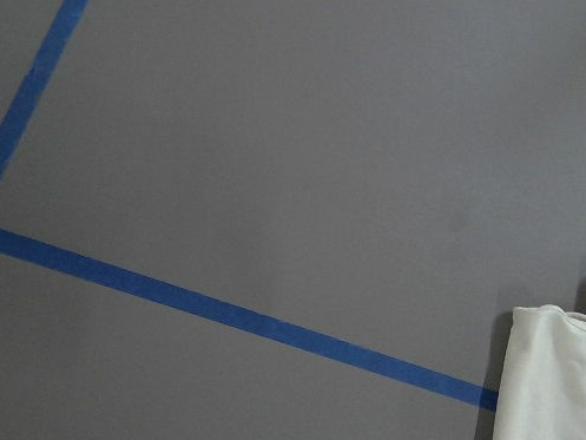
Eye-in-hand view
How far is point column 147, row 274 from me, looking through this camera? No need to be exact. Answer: 250 mm
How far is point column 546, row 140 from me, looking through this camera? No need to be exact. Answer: 321 mm
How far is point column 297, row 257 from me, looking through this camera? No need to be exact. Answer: 268 mm
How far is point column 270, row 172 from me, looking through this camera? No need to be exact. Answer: 276 mm
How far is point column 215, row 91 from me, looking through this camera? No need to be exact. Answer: 279 mm
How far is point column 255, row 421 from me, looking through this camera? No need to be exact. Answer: 244 mm
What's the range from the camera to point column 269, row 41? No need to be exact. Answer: 293 mm
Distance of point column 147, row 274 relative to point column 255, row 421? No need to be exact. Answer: 82 mm
